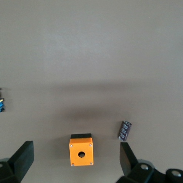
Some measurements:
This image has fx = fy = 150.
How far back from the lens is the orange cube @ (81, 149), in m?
The depth is 0.453 meters.
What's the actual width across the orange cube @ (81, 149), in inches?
I'd estimate 2.9 inches.
